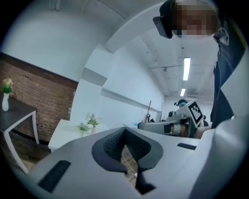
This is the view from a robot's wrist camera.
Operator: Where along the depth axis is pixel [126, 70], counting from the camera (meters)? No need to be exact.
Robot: around 1.42 m
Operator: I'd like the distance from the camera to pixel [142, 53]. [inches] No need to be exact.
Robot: around 64 in
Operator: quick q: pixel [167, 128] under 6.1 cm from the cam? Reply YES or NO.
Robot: NO
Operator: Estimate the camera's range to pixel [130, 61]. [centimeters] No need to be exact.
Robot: around 149 cm
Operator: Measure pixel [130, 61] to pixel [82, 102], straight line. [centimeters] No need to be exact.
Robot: around 155 cm
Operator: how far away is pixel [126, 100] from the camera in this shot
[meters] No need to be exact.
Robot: around 1.72 m
